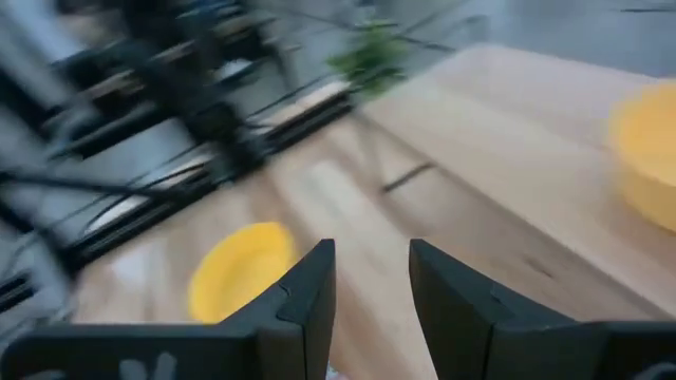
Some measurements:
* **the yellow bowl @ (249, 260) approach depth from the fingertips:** 25.3 centimetres.
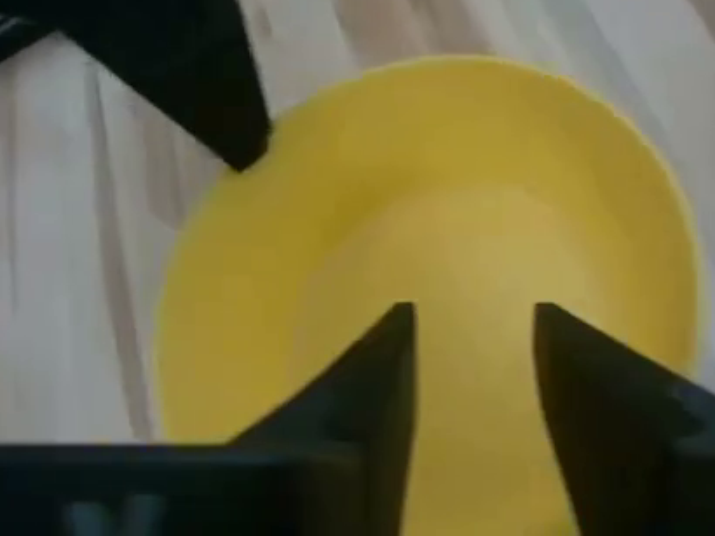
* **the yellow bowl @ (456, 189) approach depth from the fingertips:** 5.3 centimetres.
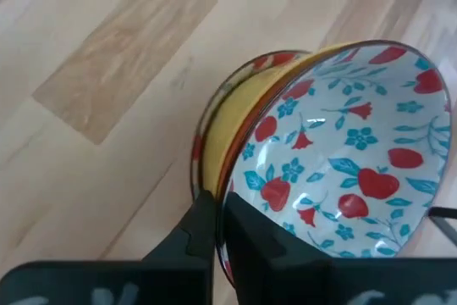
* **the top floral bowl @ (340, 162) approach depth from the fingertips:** 4.2 centimetres.
